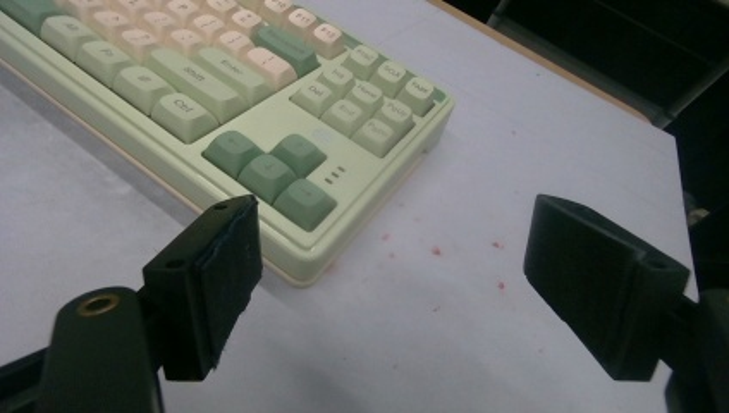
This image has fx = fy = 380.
| the Ctrl key at column 181, row 116 distance from lens | 15.6 centimeters |
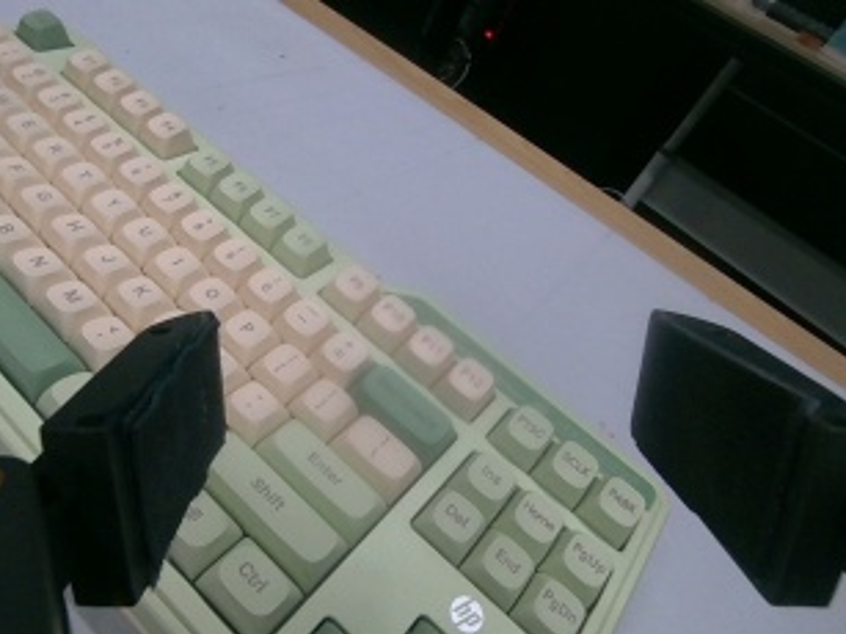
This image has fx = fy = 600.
| the keyboard distance from lens | 18.2 centimeters |
